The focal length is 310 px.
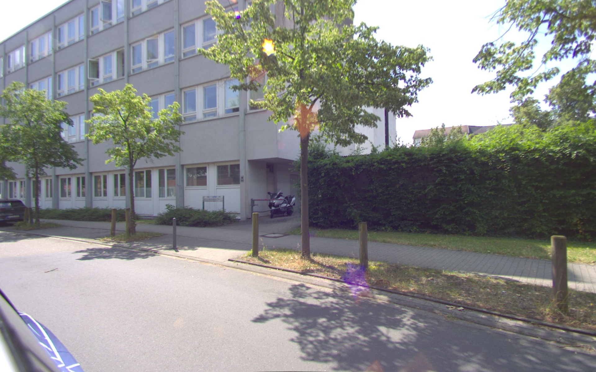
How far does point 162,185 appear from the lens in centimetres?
1893

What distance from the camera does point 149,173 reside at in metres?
21.2

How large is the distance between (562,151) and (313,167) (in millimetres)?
7106

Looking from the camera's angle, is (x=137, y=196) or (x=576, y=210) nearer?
(x=576, y=210)

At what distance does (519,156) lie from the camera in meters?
8.91

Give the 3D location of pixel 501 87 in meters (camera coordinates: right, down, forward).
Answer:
(2.94, -1.33, 4.37)

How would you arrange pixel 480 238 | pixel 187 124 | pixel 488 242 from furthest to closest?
pixel 187 124 > pixel 480 238 > pixel 488 242

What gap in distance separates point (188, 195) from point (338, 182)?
9667 mm

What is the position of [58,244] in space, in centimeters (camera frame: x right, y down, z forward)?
(-742, 182, 977)

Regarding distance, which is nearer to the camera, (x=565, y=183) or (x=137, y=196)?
(x=565, y=183)

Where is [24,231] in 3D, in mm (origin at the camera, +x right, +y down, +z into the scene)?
(-12235, 2058, 14085)

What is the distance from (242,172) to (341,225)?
20.4 feet

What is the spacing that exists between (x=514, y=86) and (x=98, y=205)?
79.4 feet

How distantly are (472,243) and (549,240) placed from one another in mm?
2244

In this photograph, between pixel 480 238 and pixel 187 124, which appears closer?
pixel 480 238

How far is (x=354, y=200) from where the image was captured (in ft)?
40.9

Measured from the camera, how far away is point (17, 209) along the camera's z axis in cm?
1681

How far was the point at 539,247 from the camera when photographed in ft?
22.5

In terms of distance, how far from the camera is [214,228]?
1232cm

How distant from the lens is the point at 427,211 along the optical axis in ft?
32.1

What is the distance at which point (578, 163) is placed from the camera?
9150 millimetres

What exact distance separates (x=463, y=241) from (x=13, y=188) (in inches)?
1419

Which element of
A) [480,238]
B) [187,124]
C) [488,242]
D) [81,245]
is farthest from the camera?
[187,124]
